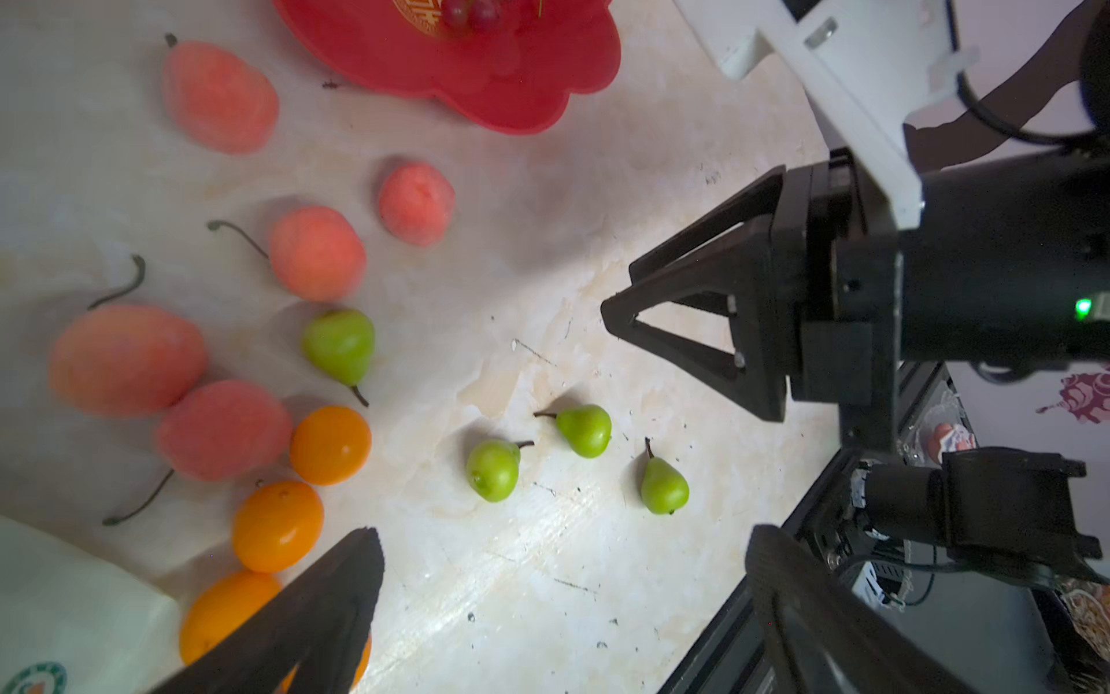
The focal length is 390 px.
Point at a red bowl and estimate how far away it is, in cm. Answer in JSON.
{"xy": [506, 76], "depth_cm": 28.6}
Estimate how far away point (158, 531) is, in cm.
16.1
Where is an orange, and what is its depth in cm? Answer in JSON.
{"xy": [329, 451], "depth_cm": 17.1}
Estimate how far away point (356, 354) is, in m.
0.187
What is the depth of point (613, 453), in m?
0.274
